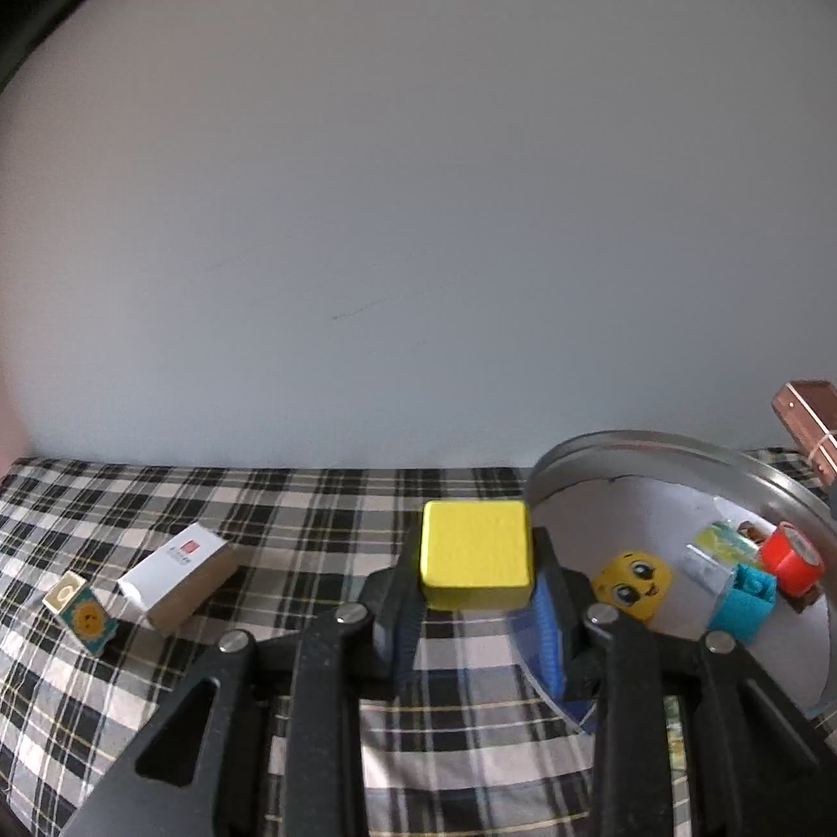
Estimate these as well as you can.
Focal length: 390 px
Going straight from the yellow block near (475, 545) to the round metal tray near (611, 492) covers 0.253 metres.
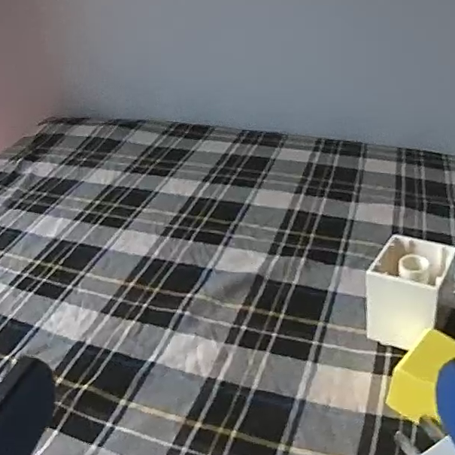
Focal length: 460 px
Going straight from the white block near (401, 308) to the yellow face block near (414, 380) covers 0.036 metres.
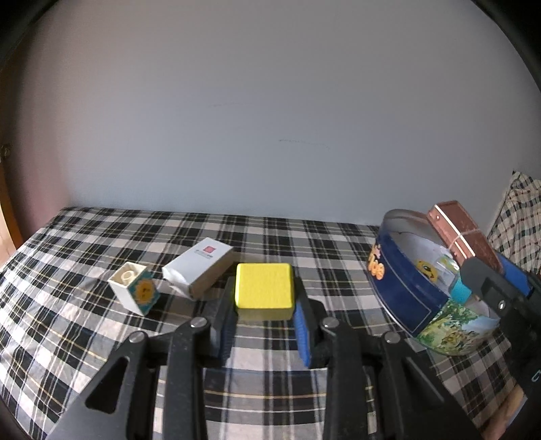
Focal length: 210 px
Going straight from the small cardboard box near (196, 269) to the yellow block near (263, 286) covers 0.125 metres.
